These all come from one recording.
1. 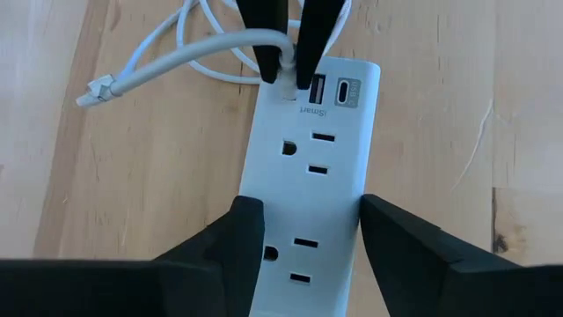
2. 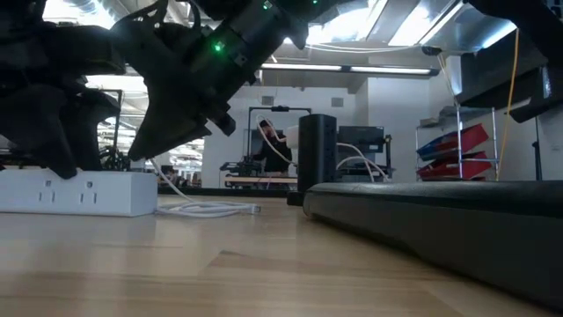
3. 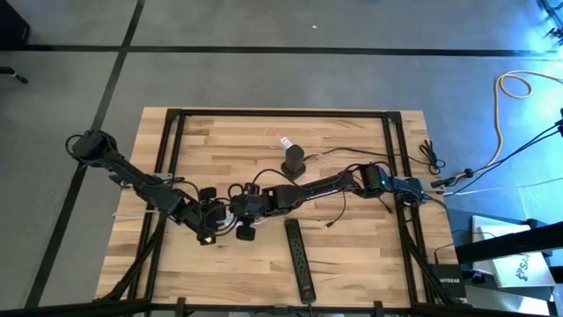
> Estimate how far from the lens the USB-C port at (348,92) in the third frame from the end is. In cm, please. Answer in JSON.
{"value_cm": 10.1}
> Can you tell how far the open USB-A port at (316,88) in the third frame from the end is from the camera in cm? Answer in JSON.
{"value_cm": 10.2}
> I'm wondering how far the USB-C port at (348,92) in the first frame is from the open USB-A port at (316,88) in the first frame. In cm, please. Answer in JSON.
{"value_cm": 1.1}
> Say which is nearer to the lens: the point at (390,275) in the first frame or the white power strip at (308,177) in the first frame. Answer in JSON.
{"value": "point at (390,275) in the first frame"}
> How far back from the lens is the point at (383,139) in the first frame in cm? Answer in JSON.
{"value_cm": 13.6}
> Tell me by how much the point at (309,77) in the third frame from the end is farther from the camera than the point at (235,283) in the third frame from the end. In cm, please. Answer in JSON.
{"value_cm": 2.6}
